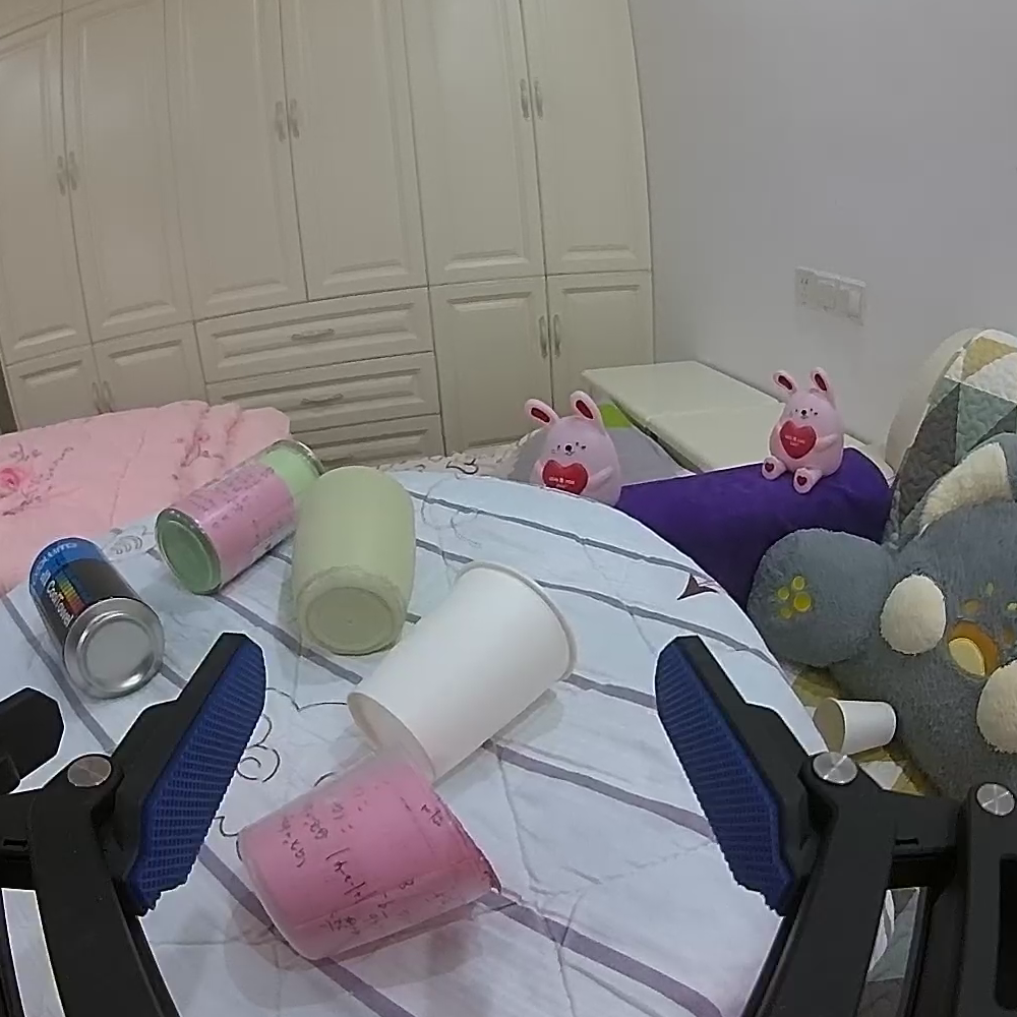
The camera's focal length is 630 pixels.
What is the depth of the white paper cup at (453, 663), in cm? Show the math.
Actual size ≈ 5.9 cm
Edge pixels: (414, 624), (510, 720)
Size in the image = √((510 - 414)² + (720 - 624)²) = 136 px
Distance = focal length · actual size / size in the image = 630 · 5.9 / 136 = 27.3 cm
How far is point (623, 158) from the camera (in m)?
1.902
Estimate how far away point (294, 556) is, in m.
0.360
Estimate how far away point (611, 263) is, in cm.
204.0
